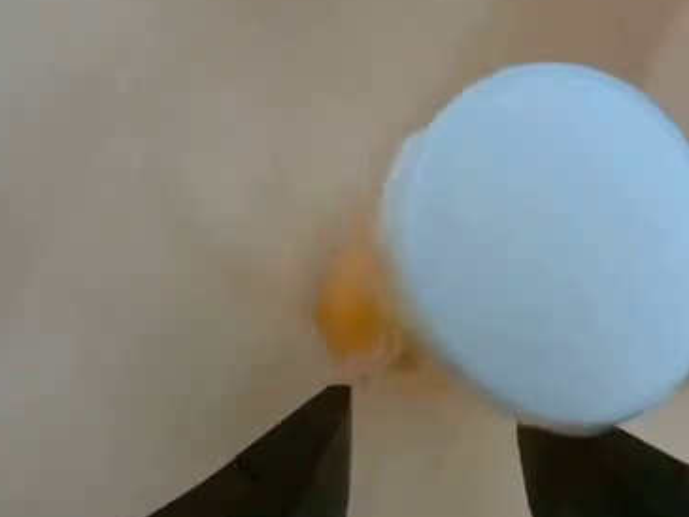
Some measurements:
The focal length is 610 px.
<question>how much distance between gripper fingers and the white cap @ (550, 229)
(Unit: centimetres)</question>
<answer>5.2</answer>
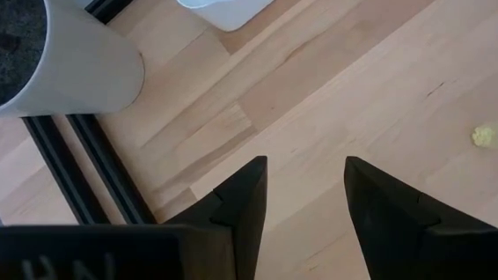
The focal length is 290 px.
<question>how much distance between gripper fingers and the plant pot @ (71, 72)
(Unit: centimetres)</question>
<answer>24.7</answer>
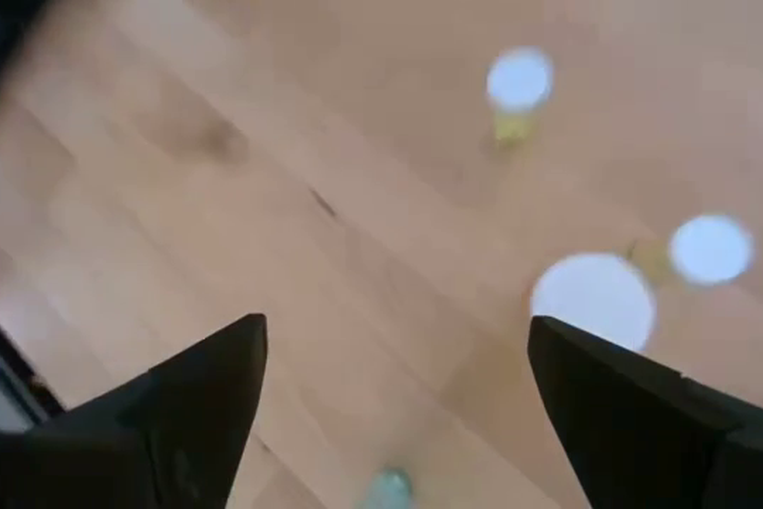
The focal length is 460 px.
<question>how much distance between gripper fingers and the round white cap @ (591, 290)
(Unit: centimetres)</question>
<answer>11.0</answer>
